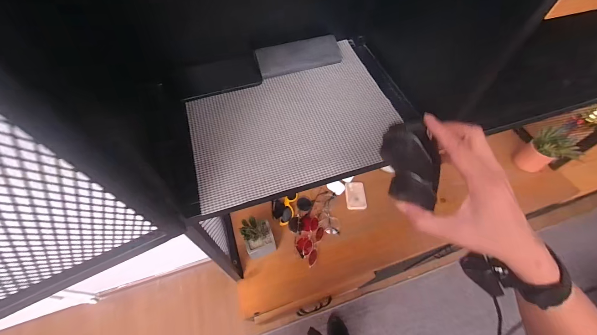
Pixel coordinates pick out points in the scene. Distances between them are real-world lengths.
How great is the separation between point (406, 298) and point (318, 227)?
1.08 m

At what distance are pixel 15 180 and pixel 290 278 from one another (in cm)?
73.2

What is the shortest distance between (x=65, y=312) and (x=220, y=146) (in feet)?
5.57

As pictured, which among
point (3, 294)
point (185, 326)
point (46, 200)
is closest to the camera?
point (46, 200)

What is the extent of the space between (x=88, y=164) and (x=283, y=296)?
2.351 feet

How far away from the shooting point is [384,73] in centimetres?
51.0

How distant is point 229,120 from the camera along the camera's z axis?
44.5cm

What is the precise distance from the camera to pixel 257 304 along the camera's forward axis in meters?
0.76

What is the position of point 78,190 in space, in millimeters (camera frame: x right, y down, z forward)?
(-170, 18, 202)

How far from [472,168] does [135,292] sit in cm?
183.5

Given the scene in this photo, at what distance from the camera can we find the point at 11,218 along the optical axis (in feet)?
0.62

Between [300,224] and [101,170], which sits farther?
[300,224]

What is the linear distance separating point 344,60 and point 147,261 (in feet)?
6.00

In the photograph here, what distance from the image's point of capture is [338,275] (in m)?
0.83

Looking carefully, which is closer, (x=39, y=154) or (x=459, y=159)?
(x=39, y=154)

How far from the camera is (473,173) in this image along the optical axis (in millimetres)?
264

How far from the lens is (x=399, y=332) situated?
59.12 inches

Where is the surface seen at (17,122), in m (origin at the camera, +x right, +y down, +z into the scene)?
(-0.155, -0.025, 0.145)

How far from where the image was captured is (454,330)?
1463mm

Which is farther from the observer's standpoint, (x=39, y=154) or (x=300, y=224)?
(x=300, y=224)

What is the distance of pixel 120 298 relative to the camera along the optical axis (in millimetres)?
1504

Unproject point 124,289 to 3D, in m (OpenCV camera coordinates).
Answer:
(-1.000, 0.704, 1.509)

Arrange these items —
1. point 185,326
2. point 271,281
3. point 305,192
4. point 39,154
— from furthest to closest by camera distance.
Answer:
1. point 185,326
2. point 305,192
3. point 271,281
4. point 39,154
